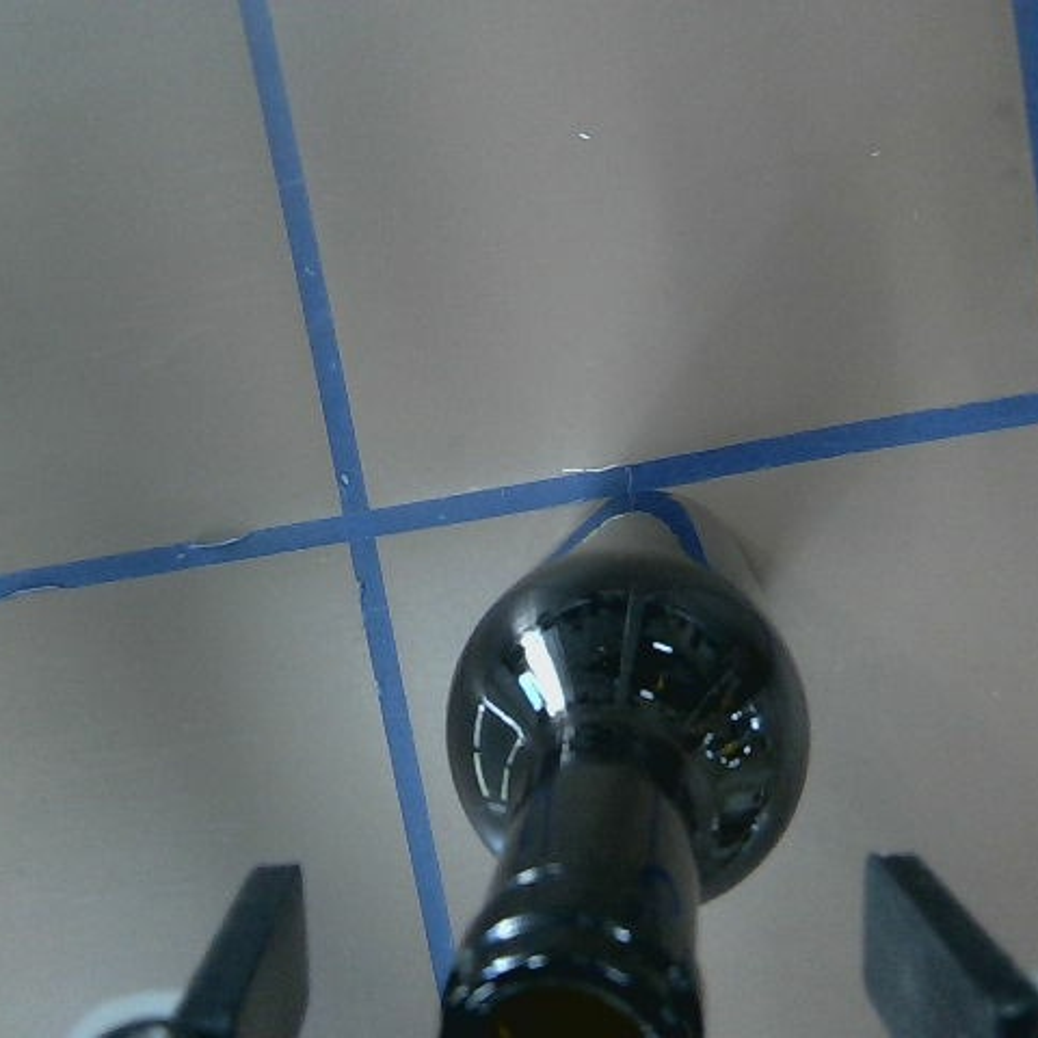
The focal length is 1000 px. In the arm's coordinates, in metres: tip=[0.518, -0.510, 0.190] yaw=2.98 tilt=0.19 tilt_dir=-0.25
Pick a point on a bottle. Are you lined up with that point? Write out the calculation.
Bottle: at (630, 714)
Spot straight below the gripper: (645, 644)
Gap right in the picture ≈ 0.007 m
Gap up in the picture ≈ 0.024 m, ignoring height (the point only appears below the landing spot because of the viewpoint)
Picture right, in the arm's axes = (cos(yaw), sin(yaw)) = (cos(2.98), sin(2.98)) = (-0.987, 0.161)
Picture up, in the arm's axes = (-sin(yaw), cos(yaw)) = (-0.161, -0.987)
Move = gap right × picture right + gap up × picture up = 0.007 × (-0.987, 0.161) + 0.024 × (-0.161, -0.987) = (-0.011, -0.023) m
Goal = tip + move = (0.518, -0.510) + (-0.011, -0.023) = (0.507, -0.533) m
Distance to move = √((-0.011)² + (-0.023)²) = 0.025 m
Lined up (within 0.02 m)? 0.025 ≥ 0.02, so no
